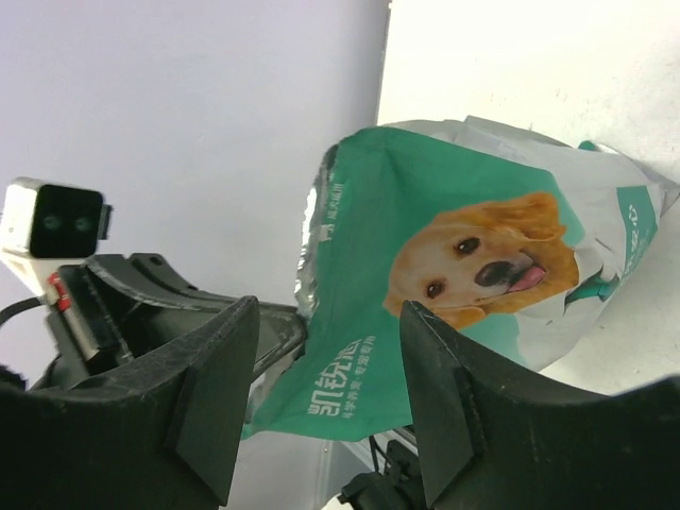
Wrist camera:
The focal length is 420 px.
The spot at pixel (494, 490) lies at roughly 6.7 cm from the camera.
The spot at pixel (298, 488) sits 83.7 cm from the camera.
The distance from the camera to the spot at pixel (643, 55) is 38.8 cm.
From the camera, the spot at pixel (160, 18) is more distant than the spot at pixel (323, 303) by 37.3 cm.
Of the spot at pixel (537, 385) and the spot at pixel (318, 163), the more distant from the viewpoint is the spot at pixel (318, 163).
